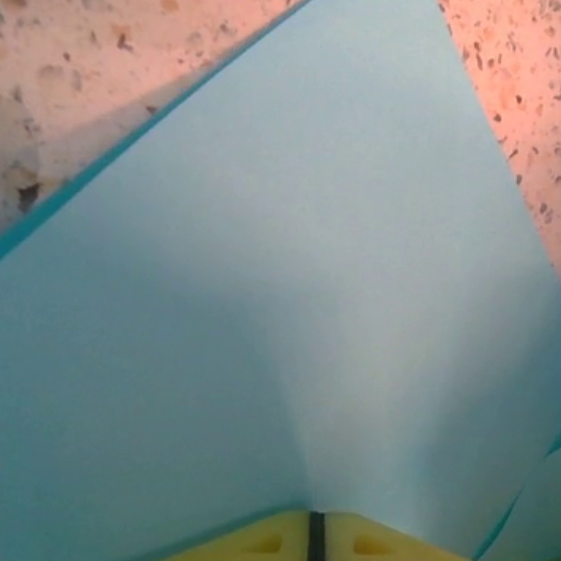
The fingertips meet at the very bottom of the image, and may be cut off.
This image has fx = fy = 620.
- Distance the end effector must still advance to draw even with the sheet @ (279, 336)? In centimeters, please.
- 0.7 centimetres
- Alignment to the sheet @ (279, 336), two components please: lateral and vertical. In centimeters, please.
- Left: 0.5 centimetres, then up: 3.2 centimetres
